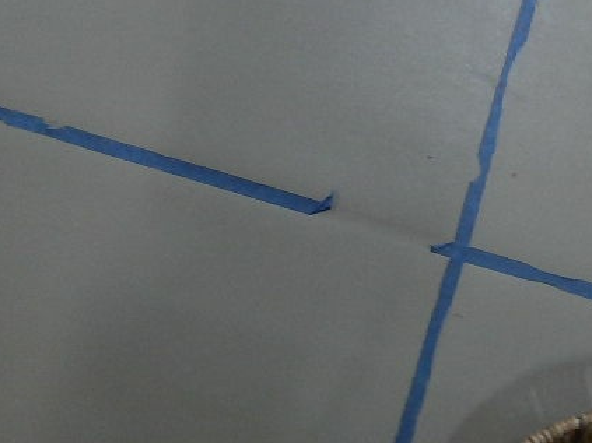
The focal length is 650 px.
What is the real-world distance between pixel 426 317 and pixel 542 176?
0.116 meters

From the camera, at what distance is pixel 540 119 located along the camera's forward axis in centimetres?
40.1

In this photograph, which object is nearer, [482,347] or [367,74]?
[482,347]

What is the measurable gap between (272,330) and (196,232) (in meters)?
0.075

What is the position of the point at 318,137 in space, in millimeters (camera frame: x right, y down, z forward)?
(14, -53, 407)

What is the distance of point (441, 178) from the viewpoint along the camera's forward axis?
399mm

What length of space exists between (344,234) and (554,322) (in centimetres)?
13.9

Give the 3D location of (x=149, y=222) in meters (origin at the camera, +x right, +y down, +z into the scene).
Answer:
(-0.089, 0.001, 0.404)

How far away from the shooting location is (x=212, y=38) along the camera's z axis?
1.375 ft

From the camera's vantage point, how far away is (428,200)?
0.398m

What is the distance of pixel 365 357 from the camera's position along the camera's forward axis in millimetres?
387

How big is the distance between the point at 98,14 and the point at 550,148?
0.300 metres

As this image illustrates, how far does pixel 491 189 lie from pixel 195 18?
0.716 ft

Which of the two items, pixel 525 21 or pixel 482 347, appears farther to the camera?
pixel 525 21

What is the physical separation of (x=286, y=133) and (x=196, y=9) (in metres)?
0.101

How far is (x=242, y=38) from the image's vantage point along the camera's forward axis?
0.418 metres

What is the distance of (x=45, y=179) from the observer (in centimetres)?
41.1

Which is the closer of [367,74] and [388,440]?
[388,440]

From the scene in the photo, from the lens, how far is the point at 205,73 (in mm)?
416

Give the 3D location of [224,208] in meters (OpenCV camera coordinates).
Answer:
(-0.044, -0.008, 0.403)

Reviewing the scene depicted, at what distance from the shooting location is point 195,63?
0.417 m
